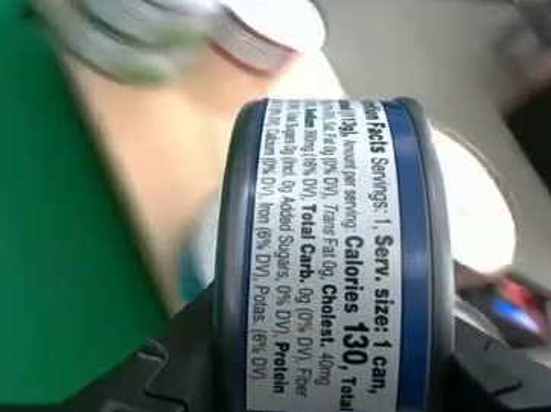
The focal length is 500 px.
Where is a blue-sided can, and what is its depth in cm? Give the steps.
Pixel: (334, 303)
Opposite edges: (215, 296), (452, 296)
Size in the image = 452 - 215 = 237 px
Physical size ~ 3.5 cm
Distance = focal length * physical size / size in the image = 500 * 3.5 / 237 = 7.4 cm
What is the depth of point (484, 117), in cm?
237.3
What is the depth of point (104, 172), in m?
0.305
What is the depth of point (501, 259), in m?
0.253
